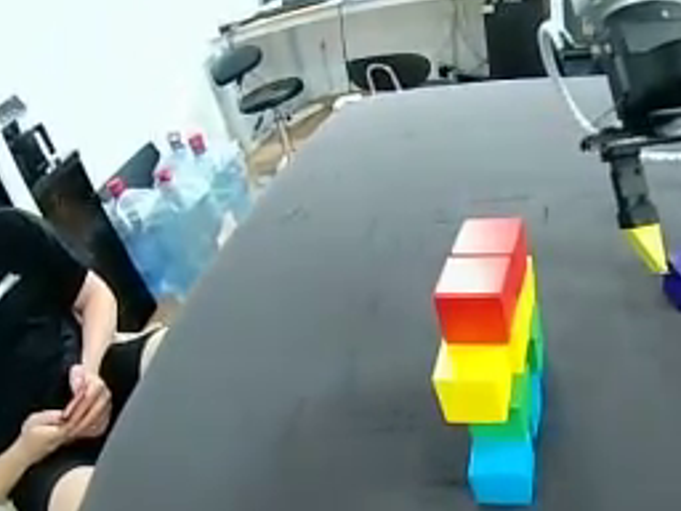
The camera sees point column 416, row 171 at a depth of 62.3 cm.
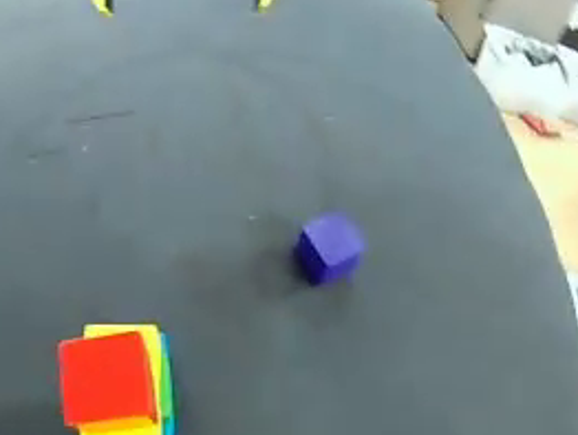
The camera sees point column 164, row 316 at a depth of 27.5 cm.
